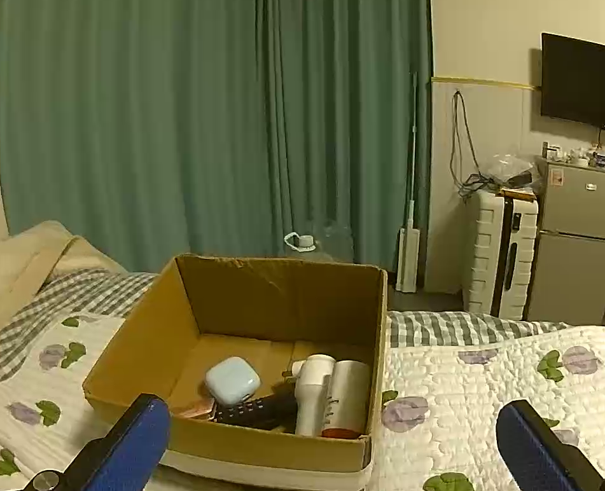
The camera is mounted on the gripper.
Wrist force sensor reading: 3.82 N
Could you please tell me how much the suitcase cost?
I can't tell from the photo.
The pale blue rounded case at pixel (232,380) is how far from the camera, in inches? No need to be exact.
The depth is 14 inches.
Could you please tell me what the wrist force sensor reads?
The wrist force sensor reads 3.82 N.
please estimate depth for the black remote at pixel (256,409)
(in inches) No need to be exact.
13 inches, roughly.
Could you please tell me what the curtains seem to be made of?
Fabric
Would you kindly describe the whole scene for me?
An open container holding several small items rests on a bed with a quilted, floral-patterned cover, and a gripper's two blue fingers show at the bottom edge. Behind the bed hang long green curtains. On the right are a pale suitcase, a fridge and a dark wall-mounted screen.
